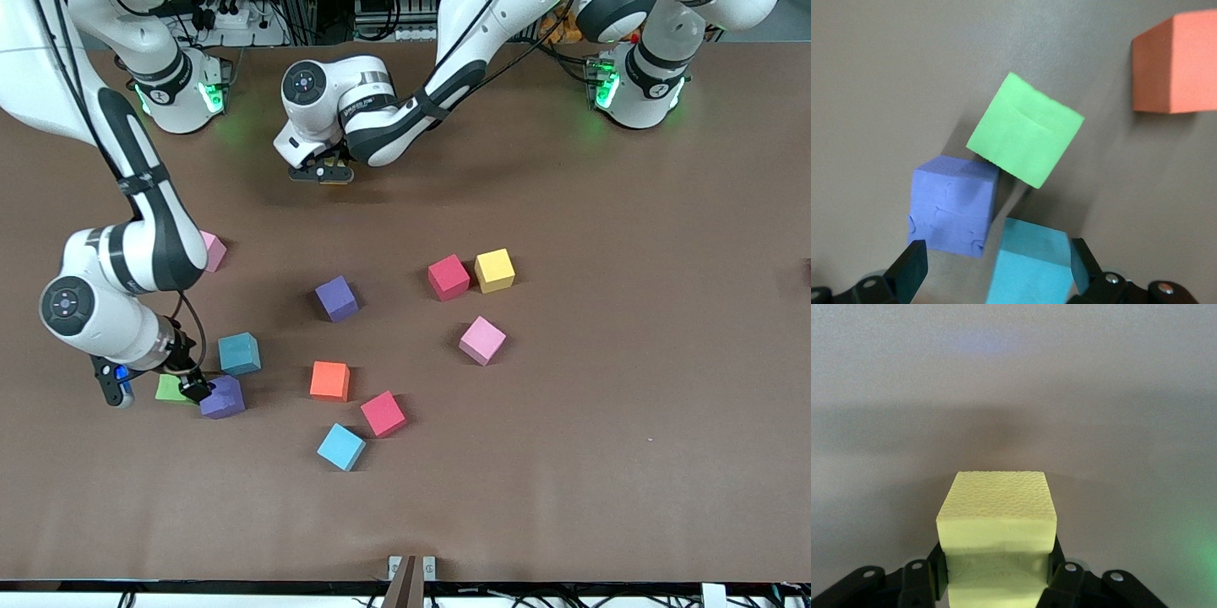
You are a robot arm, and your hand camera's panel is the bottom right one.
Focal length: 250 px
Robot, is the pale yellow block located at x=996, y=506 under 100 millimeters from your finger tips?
yes
